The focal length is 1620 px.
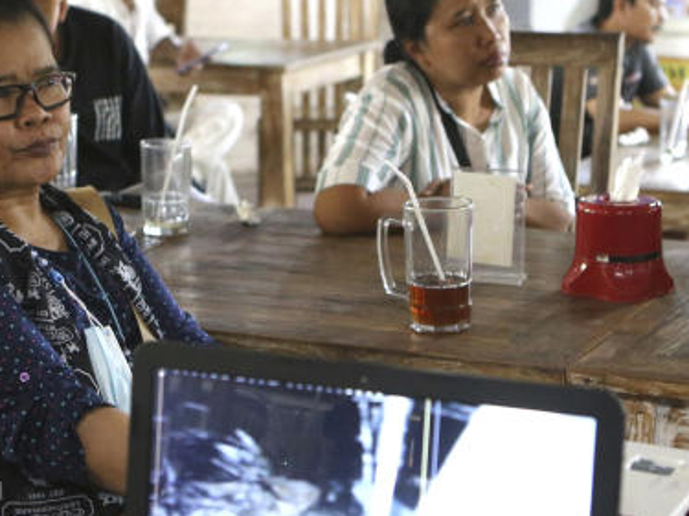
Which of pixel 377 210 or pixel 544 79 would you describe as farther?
pixel 544 79

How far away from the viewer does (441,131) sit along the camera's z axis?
2.76m

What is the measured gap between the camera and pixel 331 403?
106 centimetres

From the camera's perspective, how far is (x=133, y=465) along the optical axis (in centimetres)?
111

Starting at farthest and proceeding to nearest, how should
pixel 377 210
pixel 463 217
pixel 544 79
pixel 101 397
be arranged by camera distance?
1. pixel 544 79
2. pixel 377 210
3. pixel 463 217
4. pixel 101 397

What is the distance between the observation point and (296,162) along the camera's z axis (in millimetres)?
6230

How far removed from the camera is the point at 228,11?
8.30m

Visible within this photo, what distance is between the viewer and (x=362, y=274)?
2.37 meters

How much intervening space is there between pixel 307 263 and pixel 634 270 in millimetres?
508

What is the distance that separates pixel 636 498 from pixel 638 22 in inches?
148

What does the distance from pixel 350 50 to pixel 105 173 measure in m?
2.31

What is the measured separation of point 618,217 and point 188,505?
120 cm

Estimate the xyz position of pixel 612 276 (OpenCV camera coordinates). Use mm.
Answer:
(362, 25, 2194)

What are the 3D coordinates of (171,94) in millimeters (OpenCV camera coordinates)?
(-542, -513, 5052)

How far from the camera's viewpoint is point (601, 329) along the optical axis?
80.8 inches

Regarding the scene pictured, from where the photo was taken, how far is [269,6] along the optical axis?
818 centimetres

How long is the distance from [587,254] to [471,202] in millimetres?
197

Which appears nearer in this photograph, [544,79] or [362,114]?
[362,114]

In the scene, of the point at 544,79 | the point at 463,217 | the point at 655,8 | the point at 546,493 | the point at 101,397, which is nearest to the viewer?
the point at 546,493

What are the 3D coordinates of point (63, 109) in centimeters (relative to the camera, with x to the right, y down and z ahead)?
(-32, -17, 182)

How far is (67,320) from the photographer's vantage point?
1.73m

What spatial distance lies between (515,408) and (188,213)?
175cm

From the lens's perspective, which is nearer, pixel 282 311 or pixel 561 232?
pixel 282 311
